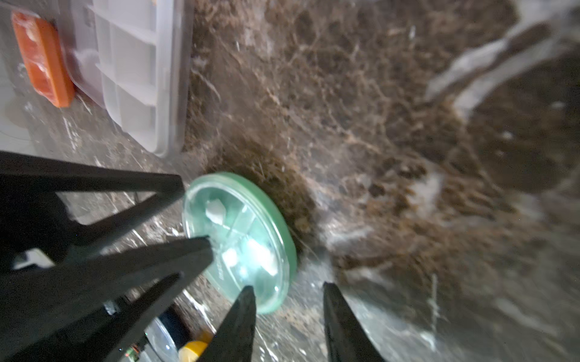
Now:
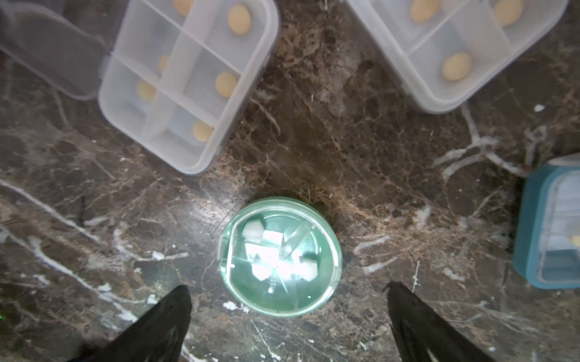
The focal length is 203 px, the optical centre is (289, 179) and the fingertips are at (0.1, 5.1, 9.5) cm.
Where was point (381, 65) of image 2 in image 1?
out of view
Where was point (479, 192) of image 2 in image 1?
[567, 134]
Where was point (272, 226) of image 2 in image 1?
[230, 207]
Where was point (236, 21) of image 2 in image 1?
out of view
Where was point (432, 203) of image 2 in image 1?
[441, 169]
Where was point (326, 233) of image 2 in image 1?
[259, 216]
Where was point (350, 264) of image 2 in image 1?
[326, 263]
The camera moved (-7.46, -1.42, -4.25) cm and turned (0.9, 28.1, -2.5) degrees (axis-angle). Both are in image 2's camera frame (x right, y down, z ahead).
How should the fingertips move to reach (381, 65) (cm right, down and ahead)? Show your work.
Match in image 1: out of view, so can't triangulate
Depth ~ 10.7 cm
Right of the camera ~ 4.9 cm
Down from the camera ~ -5.6 cm
Offset = (right, down, depth) - fingertips = (4.9, -5.6, 10.7) - (0.1, 5.1, 9.5) = (4.8, -10.7, 1.2) cm
Would closing now pinch that exact spot? no
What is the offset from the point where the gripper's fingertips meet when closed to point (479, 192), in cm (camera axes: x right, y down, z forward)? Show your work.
Match in image 1: (567, 134)
Lens distortion: small
Without the rotation = (567, 134) rotated by (-0.9, -28.1, 2.5) degrees = (388, 159)
Disparity in x = 388 - 479 = -91 px
Pixels from centre = 388 - 289 = 99 px
Depth = (focal length * move right - pixels from centre * move ahead) / disparity = (203 * (-7.46) - 99 * (-4.25)) / (-91) = (-1514.38 - (-420.75)) / (-91) = -1093.63 / (-91) = 12.0 cm
Right of the camera = (x - centre x) * depth / focal length = (479 - 289) * 12.0 / 203 = 11.2 cm
Down from the camera = (y - centre y) * depth / focal length = (192 - 179) * 12.0 / 203 = 0.8 cm
Offset = (right, down, depth) - fingertips = (11.2, 0.8, 12.0) - (0.1, 5.1, 9.5) = (11.1, -4.3, 2.5) cm
Would closing now pinch that exact spot? no
